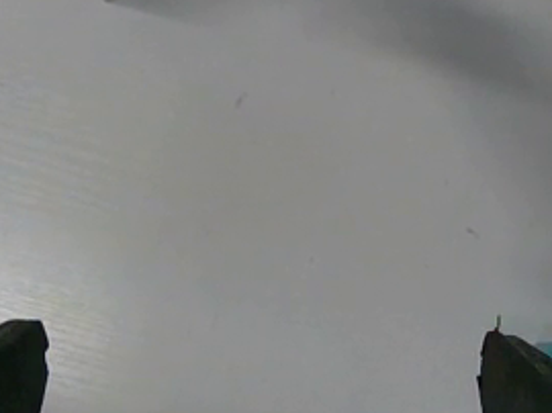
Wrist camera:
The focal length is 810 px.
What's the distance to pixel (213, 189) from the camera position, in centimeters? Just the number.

39.4

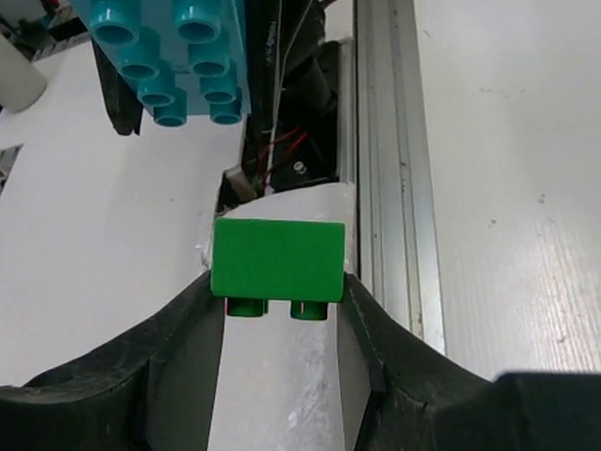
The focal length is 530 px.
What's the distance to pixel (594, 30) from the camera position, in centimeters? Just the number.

47.1

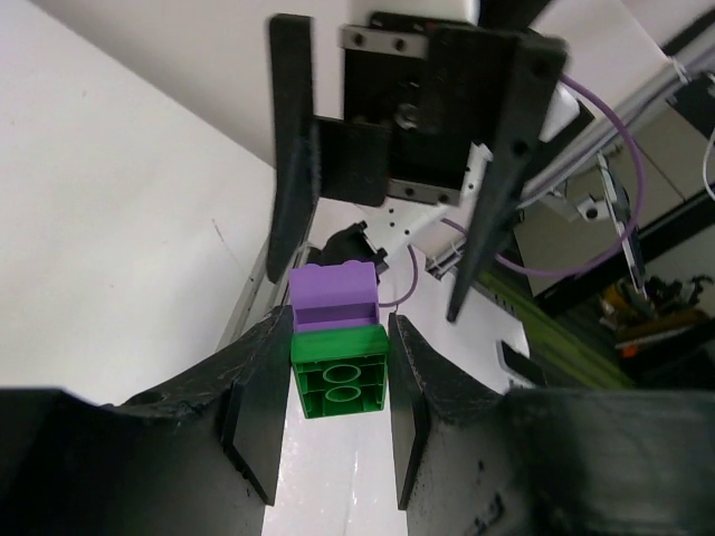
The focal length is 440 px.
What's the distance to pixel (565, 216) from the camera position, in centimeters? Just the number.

92.1

